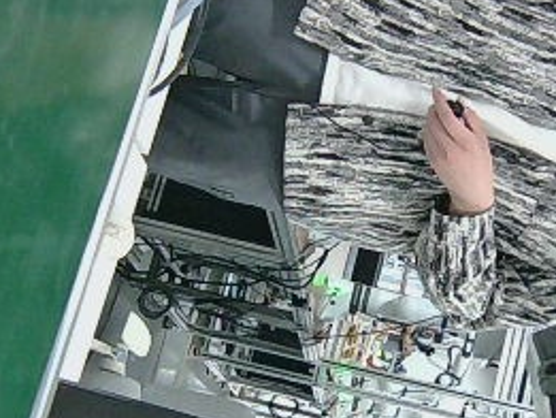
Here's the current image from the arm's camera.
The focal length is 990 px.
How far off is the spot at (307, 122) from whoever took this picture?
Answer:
Approximately 133.6 cm.
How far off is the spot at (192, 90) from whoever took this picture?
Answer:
Approximately 141.0 cm.
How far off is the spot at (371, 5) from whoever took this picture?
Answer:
Approximately 132.6 cm.
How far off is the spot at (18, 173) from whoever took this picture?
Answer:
Approximately 22.9 cm.
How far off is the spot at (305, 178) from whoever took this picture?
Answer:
Approximately 134.7 cm.
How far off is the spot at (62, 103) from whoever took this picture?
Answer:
Approximately 24.4 cm.
